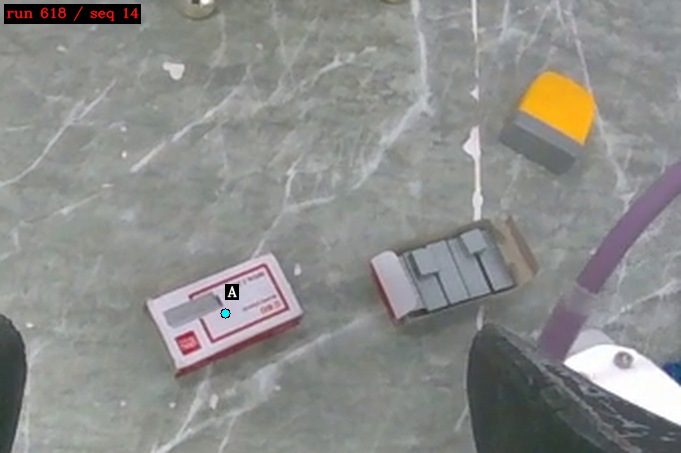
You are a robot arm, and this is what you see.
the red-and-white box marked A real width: 36 mm.
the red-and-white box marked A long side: 68 mm.
